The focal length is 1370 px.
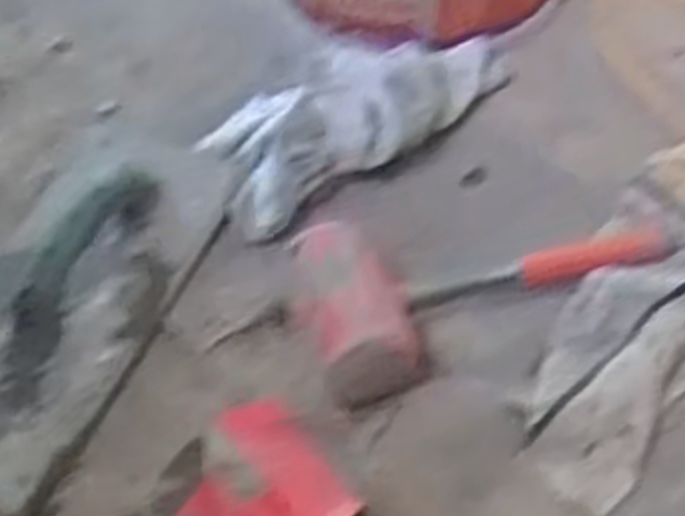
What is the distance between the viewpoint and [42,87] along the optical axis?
120.4 centimetres

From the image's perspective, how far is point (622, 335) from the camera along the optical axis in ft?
3.221

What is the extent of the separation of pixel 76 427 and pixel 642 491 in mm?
394

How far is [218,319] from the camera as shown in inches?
40.28

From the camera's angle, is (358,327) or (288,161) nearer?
(358,327)

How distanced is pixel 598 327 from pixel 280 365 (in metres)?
0.231

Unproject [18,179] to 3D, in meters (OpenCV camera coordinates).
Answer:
(-0.264, -0.064, 1.125)

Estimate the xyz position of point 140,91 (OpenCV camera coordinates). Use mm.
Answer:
(-175, -144, 1200)

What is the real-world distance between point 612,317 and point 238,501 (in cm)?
30.2

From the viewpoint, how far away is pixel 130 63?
121.5 centimetres

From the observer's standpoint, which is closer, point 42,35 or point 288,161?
point 288,161

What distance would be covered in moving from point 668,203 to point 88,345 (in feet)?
1.471

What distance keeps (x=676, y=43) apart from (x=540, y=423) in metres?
0.454

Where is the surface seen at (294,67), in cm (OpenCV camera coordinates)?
(-4.0, -15.7, 114.8)

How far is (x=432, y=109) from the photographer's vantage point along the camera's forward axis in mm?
1123

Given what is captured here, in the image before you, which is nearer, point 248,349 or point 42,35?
point 248,349

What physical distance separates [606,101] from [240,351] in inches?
15.78

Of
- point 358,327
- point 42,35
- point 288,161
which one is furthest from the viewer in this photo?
point 42,35

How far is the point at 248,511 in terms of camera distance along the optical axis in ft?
2.952

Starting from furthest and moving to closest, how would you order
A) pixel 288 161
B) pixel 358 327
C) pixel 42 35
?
pixel 42 35 > pixel 288 161 > pixel 358 327

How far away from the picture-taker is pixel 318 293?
969 millimetres

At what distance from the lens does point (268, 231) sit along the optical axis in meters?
1.063

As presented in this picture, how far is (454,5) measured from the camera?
45.75 inches
